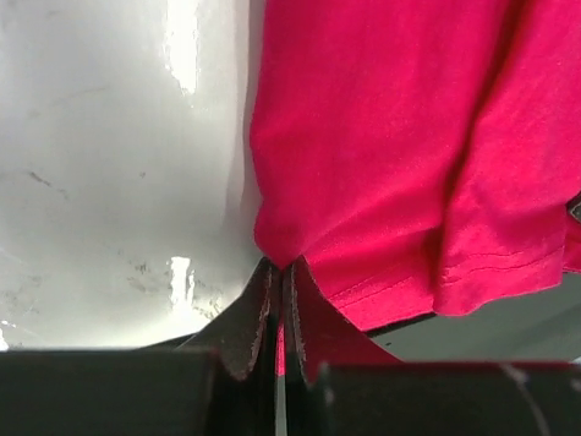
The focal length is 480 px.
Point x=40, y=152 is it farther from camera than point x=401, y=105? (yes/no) no
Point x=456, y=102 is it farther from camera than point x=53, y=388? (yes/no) yes
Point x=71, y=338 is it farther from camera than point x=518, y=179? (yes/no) no
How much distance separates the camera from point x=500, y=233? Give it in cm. 17.3cm, roughly.
